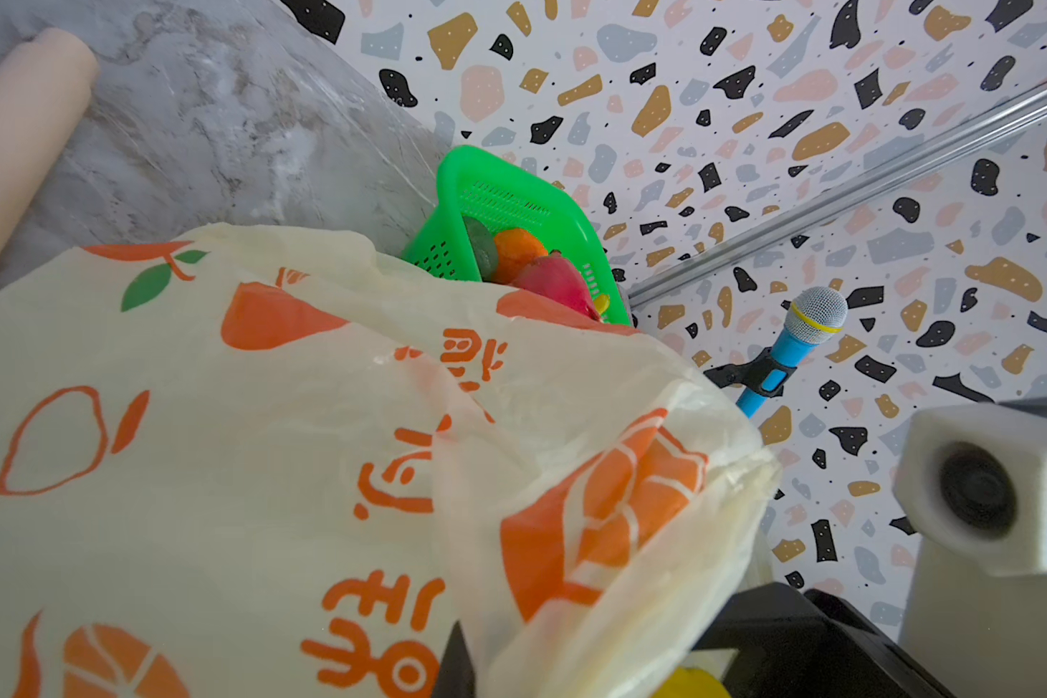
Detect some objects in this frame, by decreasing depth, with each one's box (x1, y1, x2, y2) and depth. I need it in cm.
- blue microphone: [737, 286, 848, 416], 50.1 cm
- orange toy fruit: [492, 229, 549, 285], 45.9 cm
- pink toy fruit: [511, 254, 601, 322], 39.9 cm
- green plastic basket: [402, 145, 631, 326], 39.3 cm

